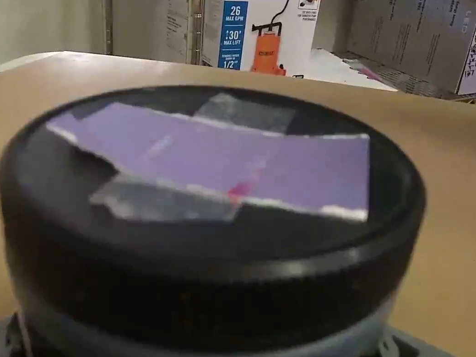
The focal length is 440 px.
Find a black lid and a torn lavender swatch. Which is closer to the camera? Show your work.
Black lid: at (267, 278), depth ≈ 5.4 cm
Torn lavender swatch: at (316, 175), depth ≈ 7.5 cm
Compare the depths: 5.4 < 7.5
Closer to the camera: black lid
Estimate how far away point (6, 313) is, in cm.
14.3
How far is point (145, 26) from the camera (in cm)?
107.1
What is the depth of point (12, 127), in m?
0.277
